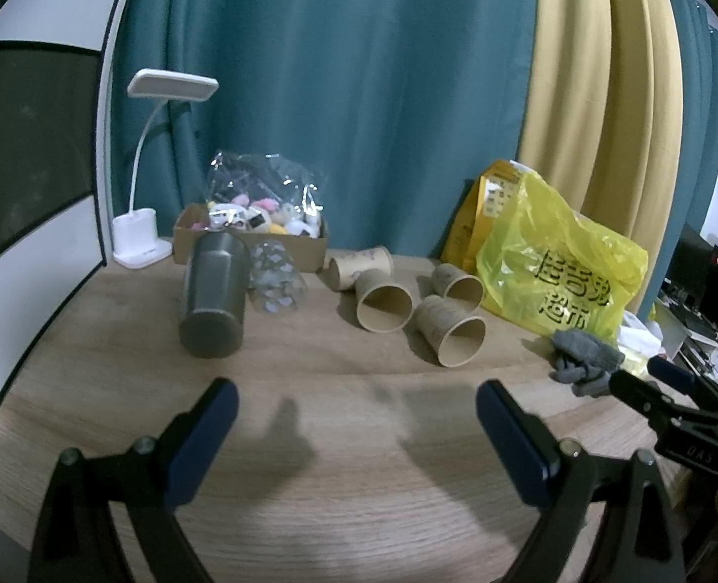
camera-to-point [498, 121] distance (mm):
566
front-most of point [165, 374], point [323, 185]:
point [165, 374]
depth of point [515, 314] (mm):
499
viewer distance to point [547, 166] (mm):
645
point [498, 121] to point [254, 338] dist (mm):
659
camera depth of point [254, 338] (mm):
354
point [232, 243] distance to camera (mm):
365
